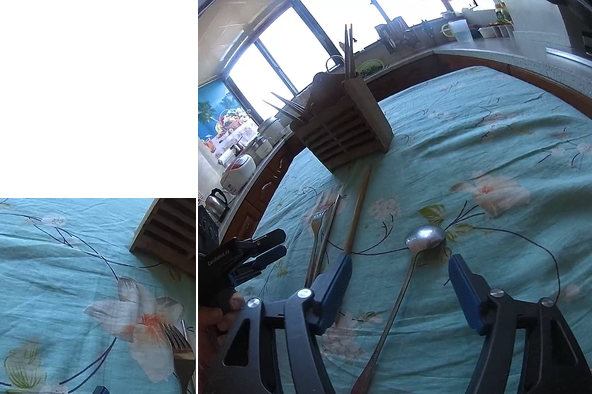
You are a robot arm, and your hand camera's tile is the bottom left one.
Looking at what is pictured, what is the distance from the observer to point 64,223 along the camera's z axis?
0.262m

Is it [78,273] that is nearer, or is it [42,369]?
[42,369]

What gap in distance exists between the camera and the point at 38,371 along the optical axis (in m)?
0.138

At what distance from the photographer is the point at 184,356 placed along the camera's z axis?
0.186 m

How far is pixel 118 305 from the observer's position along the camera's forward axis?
20.2cm

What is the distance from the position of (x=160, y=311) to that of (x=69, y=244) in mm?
125

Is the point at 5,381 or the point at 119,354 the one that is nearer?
the point at 5,381

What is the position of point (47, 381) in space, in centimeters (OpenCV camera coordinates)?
(-3.7, 5.5, 13.5)

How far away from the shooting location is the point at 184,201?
211 mm

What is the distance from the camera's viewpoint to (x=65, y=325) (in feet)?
0.557

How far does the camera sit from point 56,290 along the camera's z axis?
0.626 ft

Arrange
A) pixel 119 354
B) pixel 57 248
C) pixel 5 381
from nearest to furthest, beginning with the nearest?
pixel 5 381 < pixel 119 354 < pixel 57 248

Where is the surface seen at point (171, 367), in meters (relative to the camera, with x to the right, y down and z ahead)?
(0.063, 0.063, 0.173)

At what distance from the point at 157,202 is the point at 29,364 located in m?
0.207

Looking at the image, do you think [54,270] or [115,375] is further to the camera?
[54,270]

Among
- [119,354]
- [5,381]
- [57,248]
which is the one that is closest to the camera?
[5,381]

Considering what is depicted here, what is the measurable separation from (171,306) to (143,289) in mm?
36

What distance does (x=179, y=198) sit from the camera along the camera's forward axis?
21.1 cm

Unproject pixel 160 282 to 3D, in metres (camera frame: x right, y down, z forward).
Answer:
(0.074, -0.017, 0.249)

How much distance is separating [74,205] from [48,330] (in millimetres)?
216

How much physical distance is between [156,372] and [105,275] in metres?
0.109

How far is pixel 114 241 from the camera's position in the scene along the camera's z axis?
0.894 feet

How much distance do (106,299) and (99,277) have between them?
0.029m
